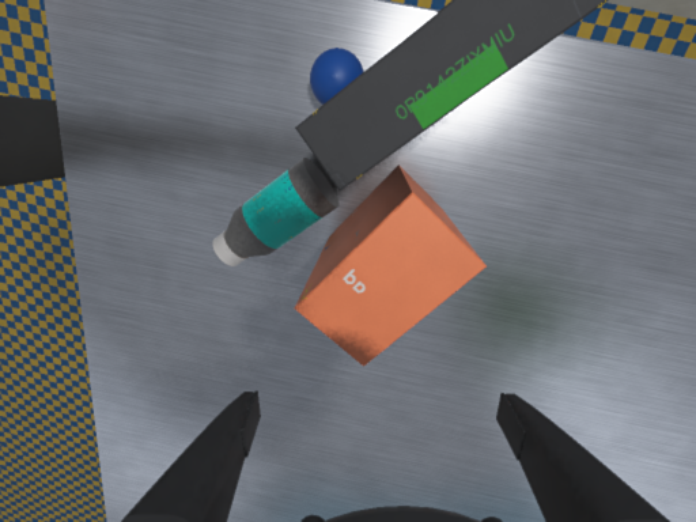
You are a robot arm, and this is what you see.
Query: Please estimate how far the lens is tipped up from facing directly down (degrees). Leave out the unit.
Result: 22
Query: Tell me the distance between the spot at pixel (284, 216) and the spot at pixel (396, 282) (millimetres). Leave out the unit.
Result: 122
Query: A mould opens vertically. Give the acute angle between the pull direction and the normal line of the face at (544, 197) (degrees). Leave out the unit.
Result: 0
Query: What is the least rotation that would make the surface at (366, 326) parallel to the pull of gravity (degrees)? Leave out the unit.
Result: 90
